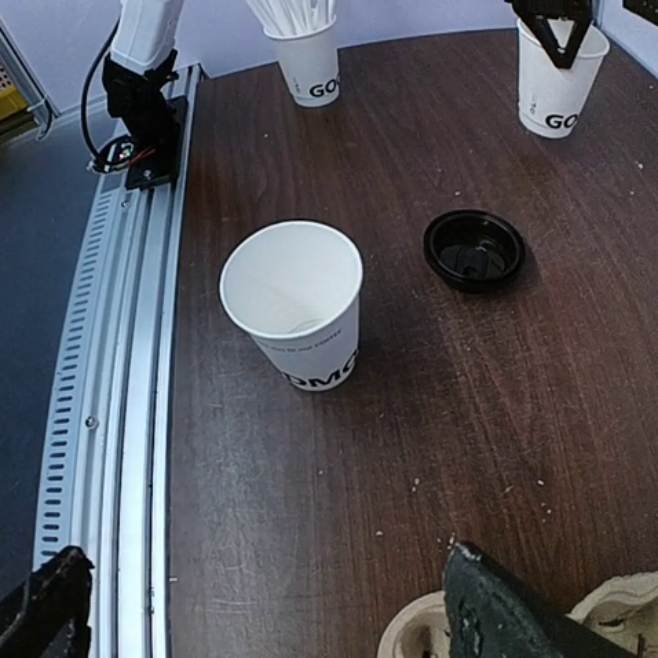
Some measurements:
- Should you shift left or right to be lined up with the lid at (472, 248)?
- right
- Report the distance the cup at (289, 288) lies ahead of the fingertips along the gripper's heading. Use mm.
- 206 mm
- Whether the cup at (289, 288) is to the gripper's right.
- yes
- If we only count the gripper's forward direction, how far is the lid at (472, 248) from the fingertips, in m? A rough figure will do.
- 0.31 m
